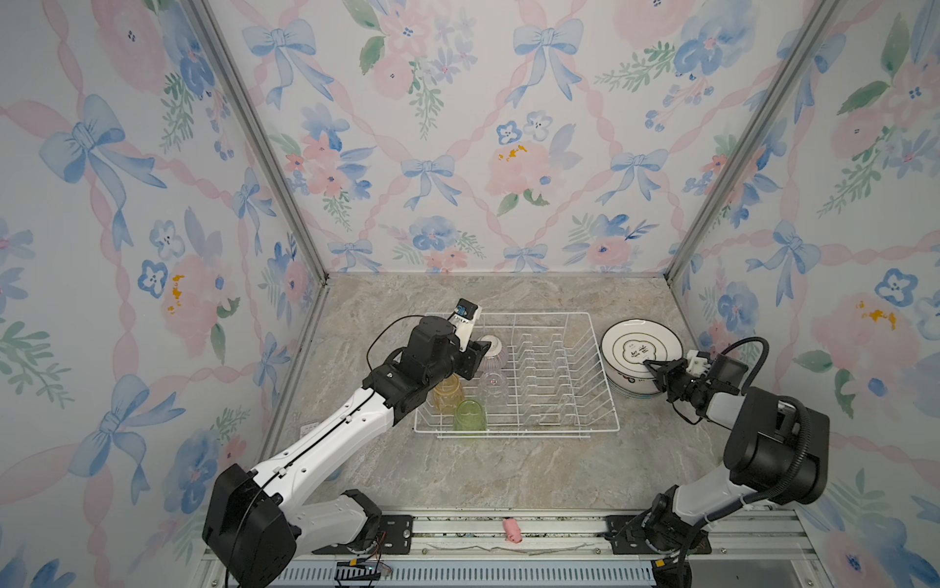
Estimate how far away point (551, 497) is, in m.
0.807
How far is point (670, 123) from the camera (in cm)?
88.8
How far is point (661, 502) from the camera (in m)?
0.687
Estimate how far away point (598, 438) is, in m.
0.887
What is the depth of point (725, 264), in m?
1.020
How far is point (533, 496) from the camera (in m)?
0.807
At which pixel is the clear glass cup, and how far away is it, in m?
(493, 385), 0.854 m
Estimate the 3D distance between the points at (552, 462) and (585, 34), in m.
0.934
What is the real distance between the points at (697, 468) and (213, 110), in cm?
132.1
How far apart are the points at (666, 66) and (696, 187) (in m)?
0.353
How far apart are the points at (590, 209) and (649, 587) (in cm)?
91.1
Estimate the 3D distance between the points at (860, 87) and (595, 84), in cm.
46.8
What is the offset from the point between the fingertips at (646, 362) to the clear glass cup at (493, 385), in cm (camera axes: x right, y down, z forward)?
-40.1, 4.1, -9.5
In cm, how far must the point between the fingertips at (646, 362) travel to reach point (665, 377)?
10.3
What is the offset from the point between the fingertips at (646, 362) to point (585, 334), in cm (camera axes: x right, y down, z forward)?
-14.9, -7.1, 2.5
